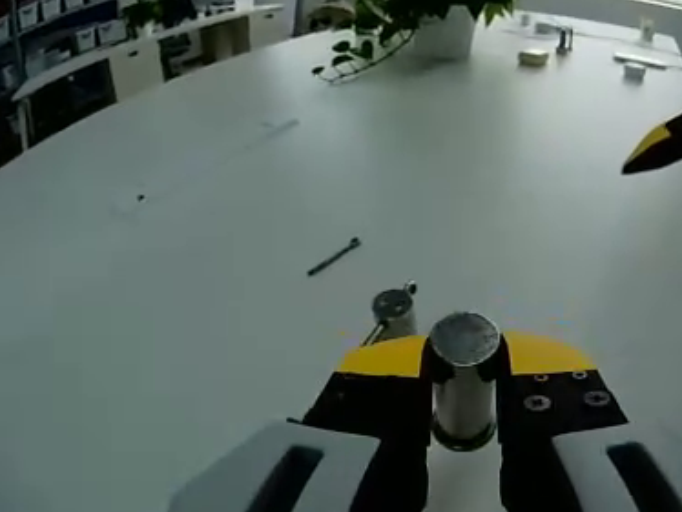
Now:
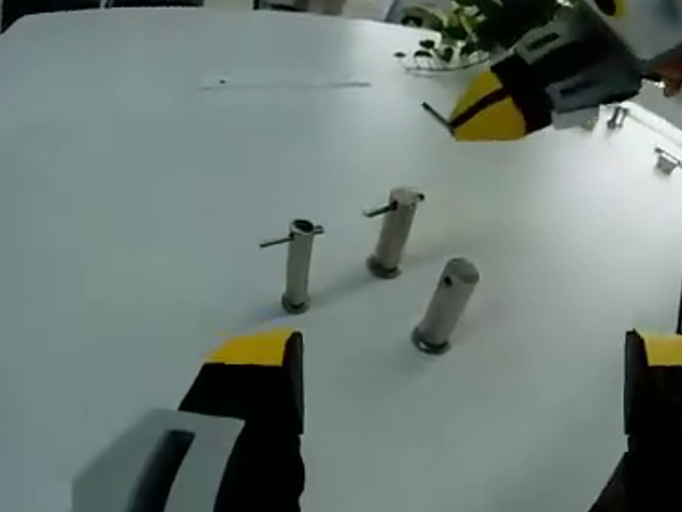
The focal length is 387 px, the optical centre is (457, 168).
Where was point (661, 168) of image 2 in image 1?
[630, 78]
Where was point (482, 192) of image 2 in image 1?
[472, 203]
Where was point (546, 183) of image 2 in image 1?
[533, 155]
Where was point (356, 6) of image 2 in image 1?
[261, 30]
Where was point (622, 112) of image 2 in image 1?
[568, 33]
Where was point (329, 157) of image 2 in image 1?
[283, 242]
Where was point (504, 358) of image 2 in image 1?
hidden
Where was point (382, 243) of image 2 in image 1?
hidden
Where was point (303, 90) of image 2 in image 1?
[229, 161]
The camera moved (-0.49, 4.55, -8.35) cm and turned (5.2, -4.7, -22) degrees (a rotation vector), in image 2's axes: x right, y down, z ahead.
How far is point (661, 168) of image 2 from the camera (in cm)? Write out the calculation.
Match in image 1: (630, 78)
Lens distortion: too large to triangulate
Depth ≈ 84.0 cm
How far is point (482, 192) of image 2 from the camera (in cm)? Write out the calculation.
Match in image 1: (472, 203)
Lens distortion: small
With the camera's turn undone = (472, 203) rotated by (-5.2, 4.7, 22) degrees = (482, 247)
Parallax in y = 247 - 192 = 55 px
Pixels from centre = 247 - 168 = 79 px
Depth = (focal length * move down - pixels from centre * move ahead) / parallax = (387 * 4.55 - 79 * (-8.35)) / 55 = (1760.85 - (-659.65)) / 55 = 2420.5 / 55 = 44.0 cm
